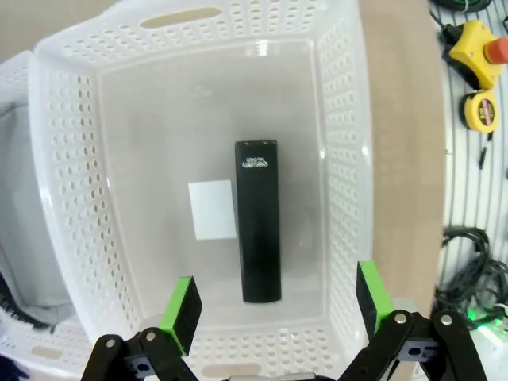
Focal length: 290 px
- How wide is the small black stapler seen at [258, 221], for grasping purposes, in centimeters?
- roughly 2.9 centimeters
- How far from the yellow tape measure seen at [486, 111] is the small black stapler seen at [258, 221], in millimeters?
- roughly 369 millimeters
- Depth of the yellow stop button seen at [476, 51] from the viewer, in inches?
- roughly 10.6 inches
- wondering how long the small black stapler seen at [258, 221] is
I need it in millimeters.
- roughly 113 millimeters
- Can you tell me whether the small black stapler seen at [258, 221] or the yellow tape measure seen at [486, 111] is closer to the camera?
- the small black stapler
